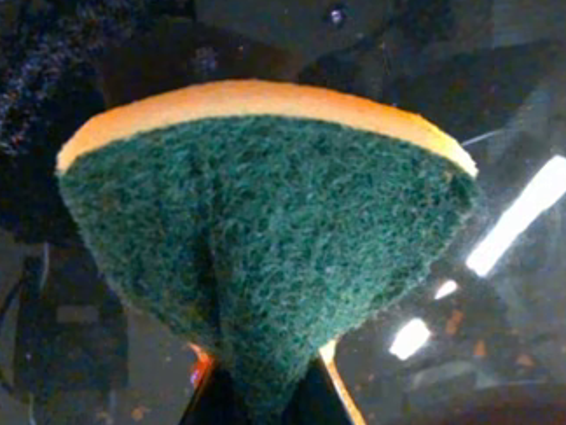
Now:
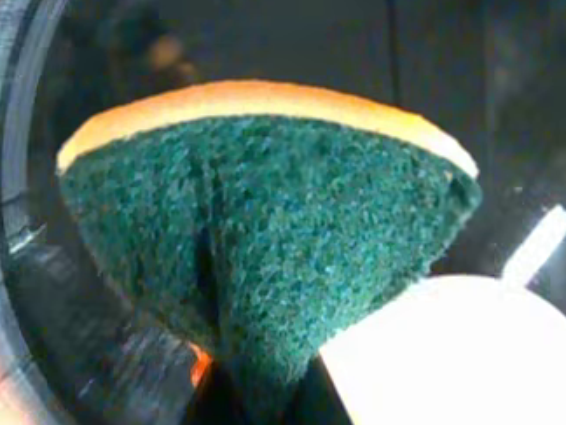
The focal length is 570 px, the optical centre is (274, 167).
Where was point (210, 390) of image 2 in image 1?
on the gripper
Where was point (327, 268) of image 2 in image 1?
moved
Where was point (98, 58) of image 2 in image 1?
out of view
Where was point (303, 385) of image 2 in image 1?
on the gripper
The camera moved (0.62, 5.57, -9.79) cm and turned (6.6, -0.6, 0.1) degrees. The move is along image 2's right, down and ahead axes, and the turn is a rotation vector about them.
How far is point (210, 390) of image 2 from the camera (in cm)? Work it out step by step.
Match in image 1: it moves with the camera, so can't triangulate
Depth ≈ 7.4 cm
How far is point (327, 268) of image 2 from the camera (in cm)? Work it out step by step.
Match in image 1: it moved, so can't triangulate
Depth ≈ 8.1 cm
